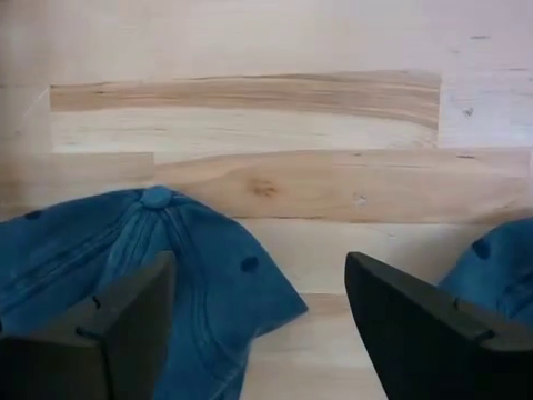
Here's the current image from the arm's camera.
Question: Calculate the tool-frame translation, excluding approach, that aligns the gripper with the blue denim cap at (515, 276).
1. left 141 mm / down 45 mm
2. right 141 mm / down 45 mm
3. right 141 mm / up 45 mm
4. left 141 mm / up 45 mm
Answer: 2. right 141 mm / down 45 mm

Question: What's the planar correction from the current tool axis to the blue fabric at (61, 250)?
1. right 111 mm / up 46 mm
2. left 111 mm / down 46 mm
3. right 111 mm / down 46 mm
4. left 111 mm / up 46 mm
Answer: 2. left 111 mm / down 46 mm

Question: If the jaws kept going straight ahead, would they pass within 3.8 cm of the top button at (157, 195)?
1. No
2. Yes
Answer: 1. No

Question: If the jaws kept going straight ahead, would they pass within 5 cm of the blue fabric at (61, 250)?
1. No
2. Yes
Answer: 1. No

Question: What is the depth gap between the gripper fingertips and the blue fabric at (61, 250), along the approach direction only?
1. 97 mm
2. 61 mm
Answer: 1. 97 mm

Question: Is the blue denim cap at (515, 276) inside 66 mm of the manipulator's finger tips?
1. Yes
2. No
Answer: 2. No

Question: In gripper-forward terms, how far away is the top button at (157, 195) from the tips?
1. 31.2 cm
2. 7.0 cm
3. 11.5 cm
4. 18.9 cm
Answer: 3. 11.5 cm

